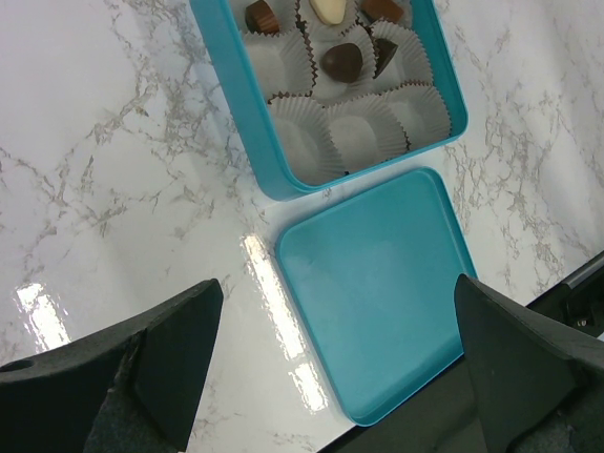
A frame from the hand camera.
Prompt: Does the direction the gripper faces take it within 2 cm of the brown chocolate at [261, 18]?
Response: nope

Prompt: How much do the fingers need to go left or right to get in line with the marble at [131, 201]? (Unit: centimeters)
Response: left by 14.2 cm

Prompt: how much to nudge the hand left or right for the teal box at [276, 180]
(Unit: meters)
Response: left by 0.043 m

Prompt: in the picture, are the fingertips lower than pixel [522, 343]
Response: nope

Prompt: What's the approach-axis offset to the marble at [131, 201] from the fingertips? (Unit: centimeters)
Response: 11.7 cm

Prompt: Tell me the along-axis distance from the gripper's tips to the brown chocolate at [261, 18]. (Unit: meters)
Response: 0.238 m

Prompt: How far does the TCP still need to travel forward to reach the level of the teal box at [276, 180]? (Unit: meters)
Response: 0.136 m

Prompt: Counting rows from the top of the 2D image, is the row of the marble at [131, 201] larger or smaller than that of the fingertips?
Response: smaller

